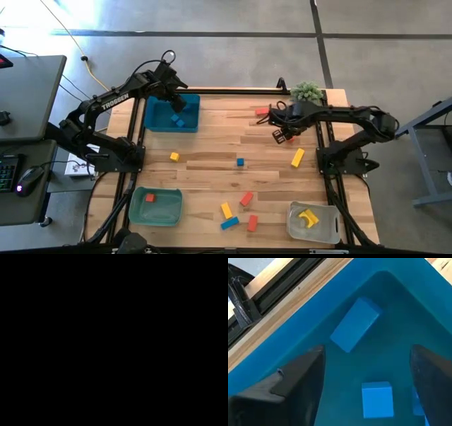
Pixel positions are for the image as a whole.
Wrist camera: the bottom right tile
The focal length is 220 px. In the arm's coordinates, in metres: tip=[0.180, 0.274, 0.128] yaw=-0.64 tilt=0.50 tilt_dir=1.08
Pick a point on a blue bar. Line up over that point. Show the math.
Blue bar: at (355, 325)
Where the gripper would land: (370, 351)
Error right in the image ≈ -0.017 m
Error up in the image ≈ 0.028 m
Image right, in the arm's axes = (cos(yaw), sin(yaw)) = (cos(-0.64), sin(-0.64)) = (0.802, -0.597)
Image up, in the arm's axes = (-sin(yaw), cos(yaw)) = (0.597, 0.802)
Move = error right × image right + error up × image up = -0.017 × (0.802, -0.597) + 0.028 × (0.597, 0.802) = (0.003, 0.033) m
New position = tip + move = (0.180, 0.274) + (0.003, 0.033) = (0.183, 0.307) m
Length of the move = √(0.003² + 0.033²) = 0.033 m
Lined up before the move (within 0.02 m)? 0.033 ≥ 0.02, so no
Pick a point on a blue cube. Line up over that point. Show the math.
Blue cube: at (377, 397)
Where the gripper would land: (370, 351)
Error right in the image ≈ 0.005 m
Error up in the image ≈ -0.046 m
Image right, in the arm's axes = (cos(yaw), sin(yaw)) = (cos(-0.64), sin(-0.64)) = (0.802, -0.597)
Image up, in the arm's axes = (-sin(yaw), cos(yaw)) = (0.597, 0.802)
Move = error right × image right + error up × image up = 0.005 × (0.802, -0.597) + (-0.046) × (0.597, 0.802) = (-0.023, -0.040) m
New position = tip + move = (0.180, 0.274) + (-0.023, -0.040) = (0.157, 0.234) m
Length of the move = √((-0.023)² + (-0.040)²) = 0.046 m
Lined up before the move (within 0.02 m)? 0.046 ≥ 0.02, so no
